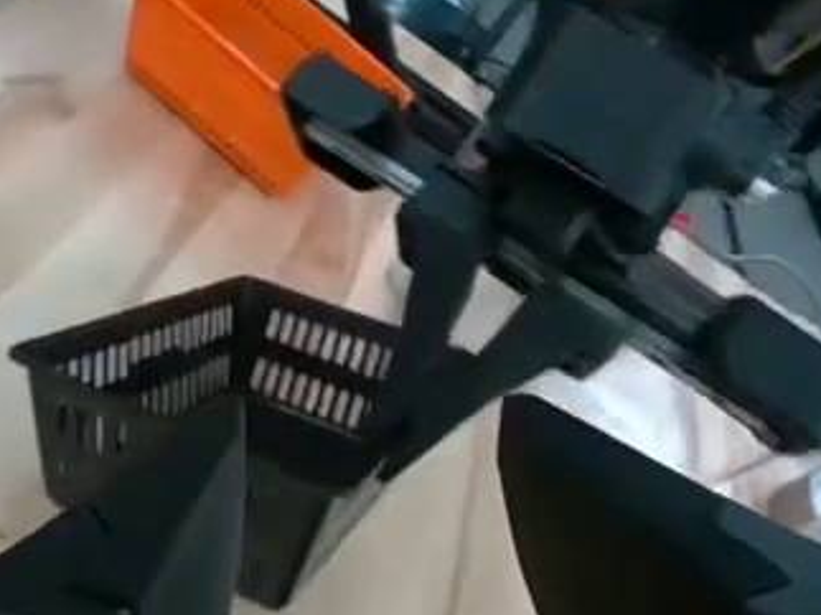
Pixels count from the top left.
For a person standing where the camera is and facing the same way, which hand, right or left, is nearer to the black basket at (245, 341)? left
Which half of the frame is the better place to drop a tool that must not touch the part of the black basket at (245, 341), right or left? right
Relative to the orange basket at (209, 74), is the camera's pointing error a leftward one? no
